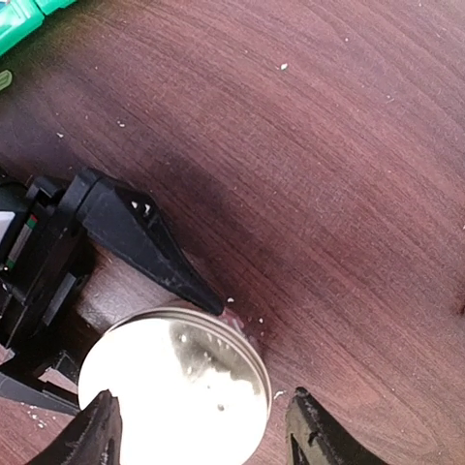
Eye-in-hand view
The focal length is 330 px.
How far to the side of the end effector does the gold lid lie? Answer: 0.2 in left
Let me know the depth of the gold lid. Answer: 4.2 in
